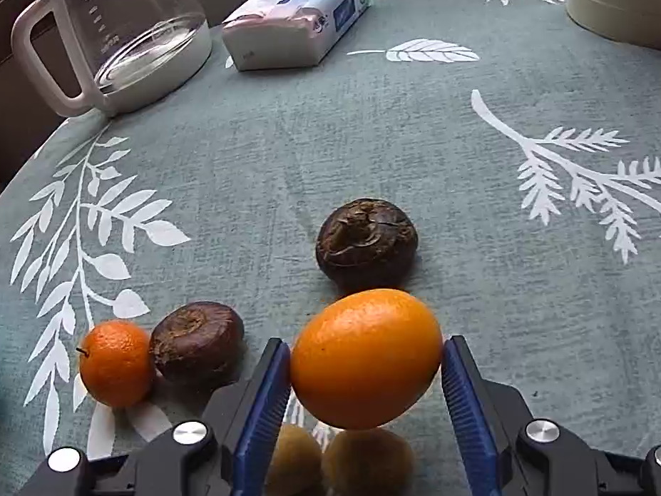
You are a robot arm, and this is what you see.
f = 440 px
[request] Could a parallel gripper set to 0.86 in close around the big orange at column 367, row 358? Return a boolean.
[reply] False
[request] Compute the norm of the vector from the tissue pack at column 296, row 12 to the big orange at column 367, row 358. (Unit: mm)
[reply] Estimated: 303 mm.
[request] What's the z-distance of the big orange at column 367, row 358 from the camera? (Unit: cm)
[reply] 10.9 cm from the camera.
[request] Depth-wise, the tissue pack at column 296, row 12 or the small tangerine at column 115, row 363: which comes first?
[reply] The small tangerine is in front.
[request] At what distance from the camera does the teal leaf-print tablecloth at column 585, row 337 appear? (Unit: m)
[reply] It's roughly 0.148 m from the lens.
